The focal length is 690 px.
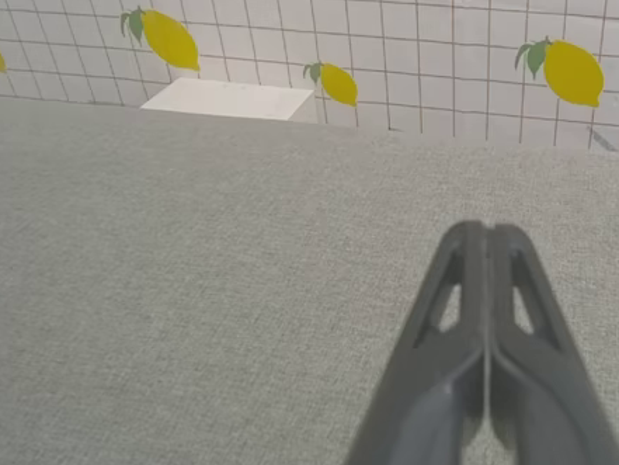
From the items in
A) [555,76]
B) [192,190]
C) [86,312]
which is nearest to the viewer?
[86,312]

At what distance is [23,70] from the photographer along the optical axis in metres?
1.217

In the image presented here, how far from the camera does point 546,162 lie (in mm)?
403

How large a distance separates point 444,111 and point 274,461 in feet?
2.539

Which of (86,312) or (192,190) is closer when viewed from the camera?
(86,312)

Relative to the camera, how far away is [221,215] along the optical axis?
384mm

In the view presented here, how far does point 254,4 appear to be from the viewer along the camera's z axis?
3.216ft

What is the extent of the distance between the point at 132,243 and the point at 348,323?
5.02 inches

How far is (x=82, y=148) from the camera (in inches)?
18.53

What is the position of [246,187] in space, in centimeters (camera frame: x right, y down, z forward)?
(-3.4, -2.6, 40.9)

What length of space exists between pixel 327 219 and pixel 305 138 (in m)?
0.105

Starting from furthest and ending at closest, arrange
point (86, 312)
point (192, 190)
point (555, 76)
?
point (555, 76) > point (192, 190) > point (86, 312)

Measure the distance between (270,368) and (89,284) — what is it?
107mm

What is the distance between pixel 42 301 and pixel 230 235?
0.087m

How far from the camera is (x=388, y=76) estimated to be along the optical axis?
96.7 centimetres

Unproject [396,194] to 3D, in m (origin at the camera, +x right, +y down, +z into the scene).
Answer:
(0.049, -0.021, 0.388)

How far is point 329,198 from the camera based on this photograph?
38.9 centimetres

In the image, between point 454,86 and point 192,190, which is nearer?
point 192,190

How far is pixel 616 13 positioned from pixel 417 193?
565 mm

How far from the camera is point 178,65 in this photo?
109.4 cm

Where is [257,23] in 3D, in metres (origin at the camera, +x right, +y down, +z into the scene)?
(-0.070, -0.294, 0.995)

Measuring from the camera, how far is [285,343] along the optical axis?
0.301 meters
